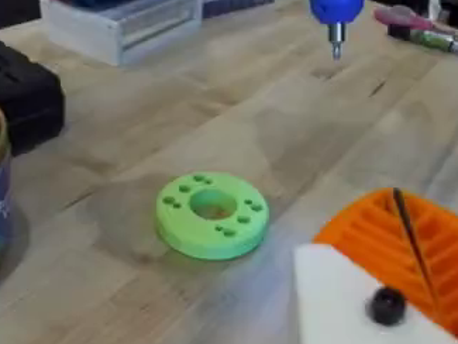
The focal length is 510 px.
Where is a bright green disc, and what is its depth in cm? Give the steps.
Pixel: (210, 205)
Edges: (157, 215), (268, 215)
Span in pixels = 268 - 157 = 111 px
True span ~ 8.6 cm
Depth = focal length * true span / span in pixels = 510 * 8.6 / 111 = 39.5 cm
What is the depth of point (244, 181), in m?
0.43
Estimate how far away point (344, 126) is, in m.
0.57
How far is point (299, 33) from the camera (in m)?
0.77
